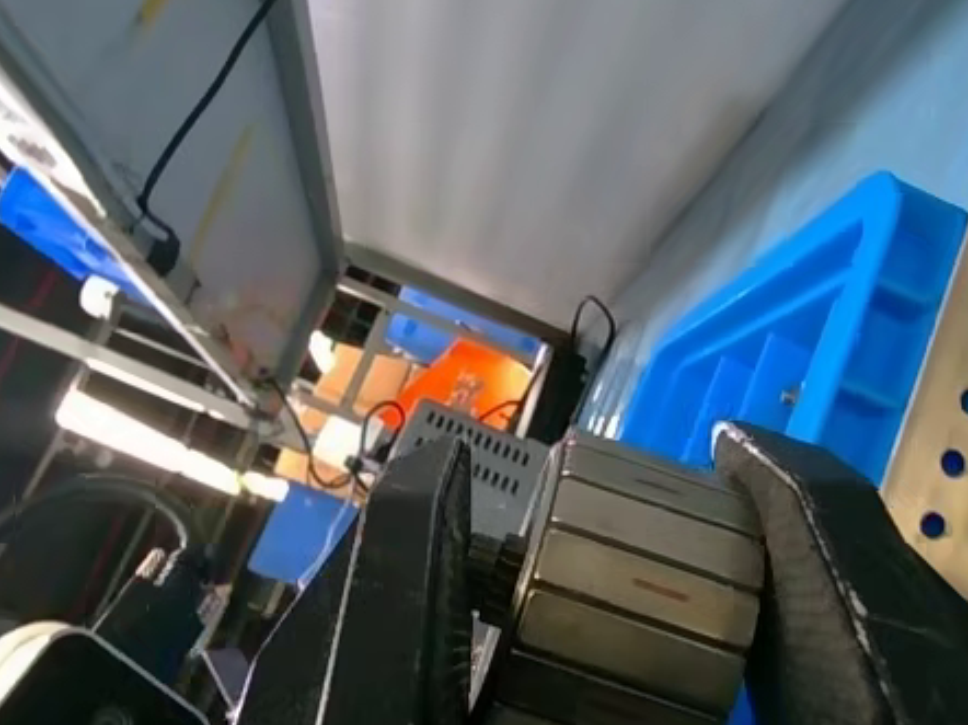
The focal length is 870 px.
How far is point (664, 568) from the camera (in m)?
0.083
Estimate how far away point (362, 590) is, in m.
0.069
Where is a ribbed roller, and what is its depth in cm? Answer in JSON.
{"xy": [616, 675], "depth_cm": 8.2}
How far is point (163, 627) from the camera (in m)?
0.188
